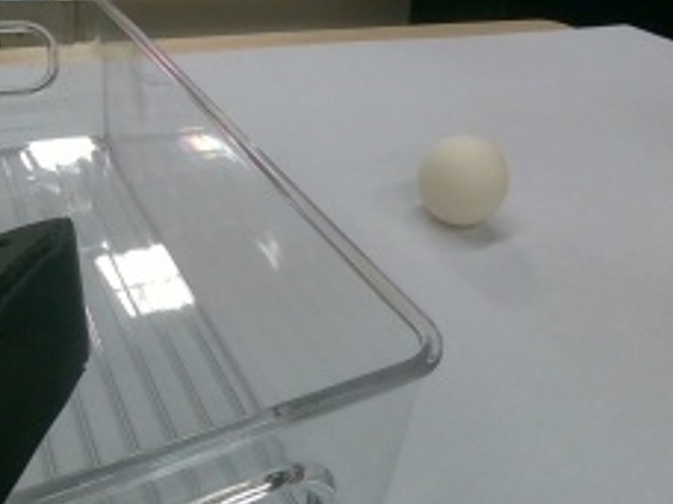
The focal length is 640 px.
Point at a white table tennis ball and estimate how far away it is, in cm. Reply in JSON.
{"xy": [461, 175], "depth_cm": 27.0}
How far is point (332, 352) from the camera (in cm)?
14.8
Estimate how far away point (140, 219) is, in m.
0.27
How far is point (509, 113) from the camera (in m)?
0.42
